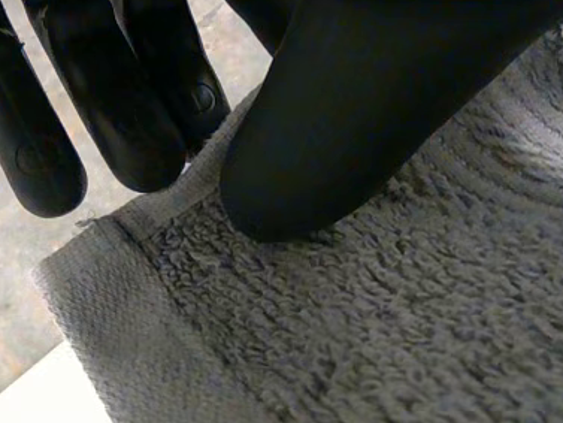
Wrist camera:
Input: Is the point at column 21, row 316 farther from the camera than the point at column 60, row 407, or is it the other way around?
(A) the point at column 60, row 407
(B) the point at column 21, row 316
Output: (B)
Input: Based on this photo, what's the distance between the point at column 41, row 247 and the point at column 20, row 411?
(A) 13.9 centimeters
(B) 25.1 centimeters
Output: (A)
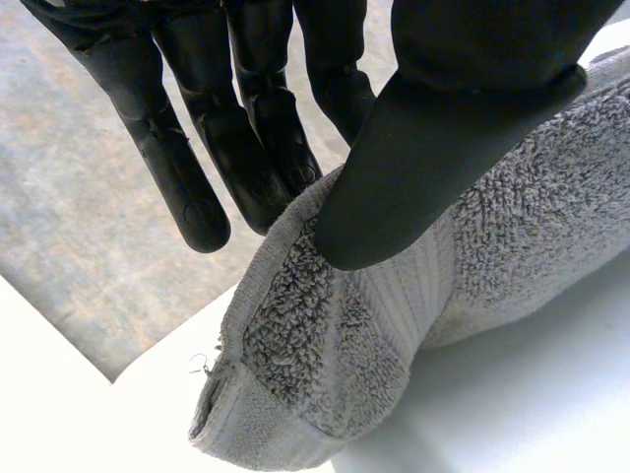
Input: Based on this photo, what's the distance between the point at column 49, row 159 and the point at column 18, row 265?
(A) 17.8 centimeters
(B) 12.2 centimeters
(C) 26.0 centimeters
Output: (A)
